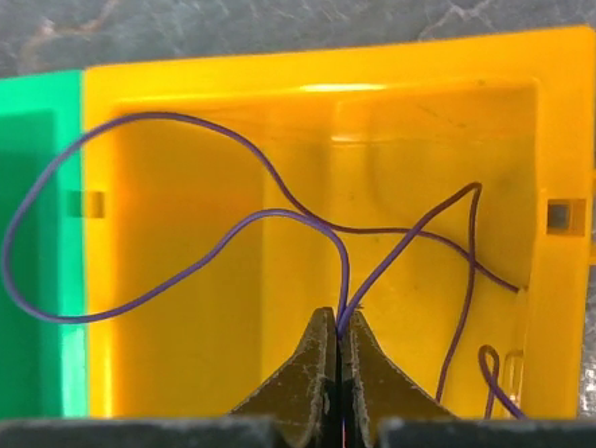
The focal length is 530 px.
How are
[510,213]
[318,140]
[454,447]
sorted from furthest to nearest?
1. [318,140]
2. [510,213]
3. [454,447]

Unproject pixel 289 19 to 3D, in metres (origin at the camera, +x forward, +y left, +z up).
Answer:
(0.206, 0.003, 0.077)

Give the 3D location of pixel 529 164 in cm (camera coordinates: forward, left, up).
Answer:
(16.6, -7.5, 1.9)

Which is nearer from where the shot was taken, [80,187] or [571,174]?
[571,174]

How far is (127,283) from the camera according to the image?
0.142 meters

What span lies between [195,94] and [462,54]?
62 millimetres

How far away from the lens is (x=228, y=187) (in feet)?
0.597

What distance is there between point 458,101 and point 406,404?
66 mm

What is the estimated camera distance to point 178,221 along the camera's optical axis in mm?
160

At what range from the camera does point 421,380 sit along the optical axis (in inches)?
7.14

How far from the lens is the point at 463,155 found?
0.572 feet

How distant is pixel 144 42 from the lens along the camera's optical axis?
23.5cm

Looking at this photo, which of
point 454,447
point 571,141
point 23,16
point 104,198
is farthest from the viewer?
point 23,16

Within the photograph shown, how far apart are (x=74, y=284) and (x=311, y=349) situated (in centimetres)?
7.2

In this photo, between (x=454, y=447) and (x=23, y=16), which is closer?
(x=454, y=447)

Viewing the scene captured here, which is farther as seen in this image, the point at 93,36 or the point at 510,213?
the point at 93,36

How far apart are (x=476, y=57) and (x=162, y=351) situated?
114 millimetres

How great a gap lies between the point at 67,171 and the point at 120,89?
0.027m

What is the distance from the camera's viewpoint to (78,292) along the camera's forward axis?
0.475 feet

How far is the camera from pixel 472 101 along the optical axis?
4.43 inches

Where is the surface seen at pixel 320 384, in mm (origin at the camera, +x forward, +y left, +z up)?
(91, -4, -28)

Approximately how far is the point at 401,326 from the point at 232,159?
83 mm

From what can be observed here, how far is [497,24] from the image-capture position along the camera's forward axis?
0.173 meters
